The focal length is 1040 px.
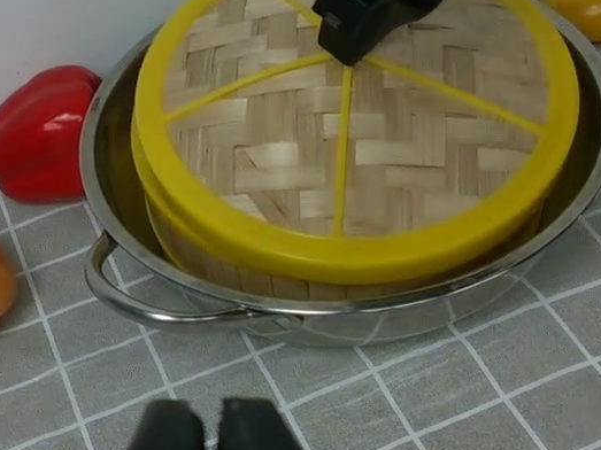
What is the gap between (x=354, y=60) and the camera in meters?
0.497

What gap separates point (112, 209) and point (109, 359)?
0.268ft

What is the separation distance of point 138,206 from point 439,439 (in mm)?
189

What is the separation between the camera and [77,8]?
58.5 cm

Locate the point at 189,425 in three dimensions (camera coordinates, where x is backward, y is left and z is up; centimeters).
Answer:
(-10.7, 1.2, -2.1)

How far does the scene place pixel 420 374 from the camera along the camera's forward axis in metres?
0.516

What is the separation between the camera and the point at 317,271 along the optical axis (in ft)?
1.546

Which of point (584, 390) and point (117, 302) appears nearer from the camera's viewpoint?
point (117, 302)

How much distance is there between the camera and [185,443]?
0.332ft

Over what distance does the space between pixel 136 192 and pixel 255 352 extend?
0.105 m

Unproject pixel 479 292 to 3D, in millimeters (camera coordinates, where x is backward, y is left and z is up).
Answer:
(-494, -82, -31)

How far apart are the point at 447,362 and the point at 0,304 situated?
231 millimetres

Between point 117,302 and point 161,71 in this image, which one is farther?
point 161,71

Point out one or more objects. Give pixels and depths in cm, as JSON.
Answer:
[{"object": "steamer", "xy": [240, 271], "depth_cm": 48.9}]

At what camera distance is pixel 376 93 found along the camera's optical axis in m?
0.506

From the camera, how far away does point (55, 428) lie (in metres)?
0.503

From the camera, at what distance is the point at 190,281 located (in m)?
0.479
